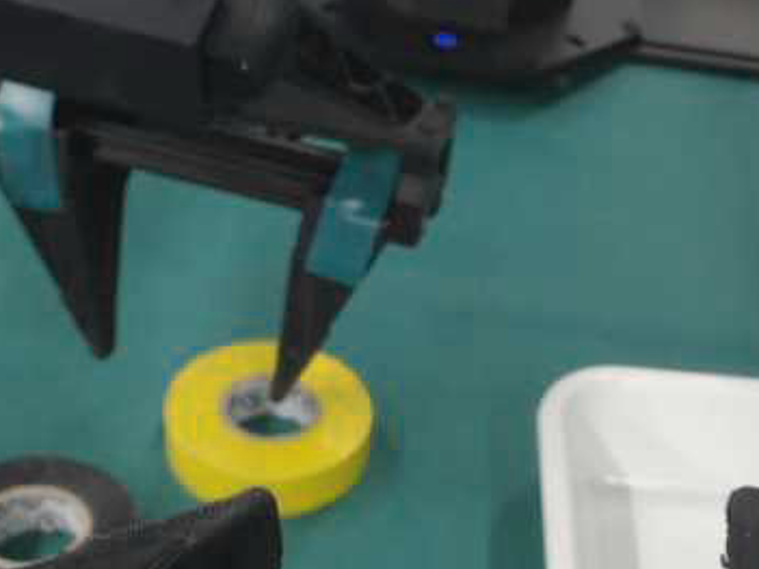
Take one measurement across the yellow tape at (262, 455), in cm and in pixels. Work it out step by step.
Real size ≈ 7.0 cm
Opposite edges: (162, 405), (368, 448)
Size in pixels = sqrt((368 - 162)^2 + (448 - 405)^2) = 210 px
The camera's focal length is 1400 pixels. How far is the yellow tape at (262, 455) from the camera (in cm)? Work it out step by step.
Depth = focal length * real size / size in pixels = 1400 * 7.0 / 210 = 46.7 cm
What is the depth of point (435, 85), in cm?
70.8
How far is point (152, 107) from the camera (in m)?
0.35
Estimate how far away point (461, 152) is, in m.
0.67
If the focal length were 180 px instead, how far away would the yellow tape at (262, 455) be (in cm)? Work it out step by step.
Depth = focal length * real size / size in pixels = 180 * 7.0 / 210 = 6.0 cm
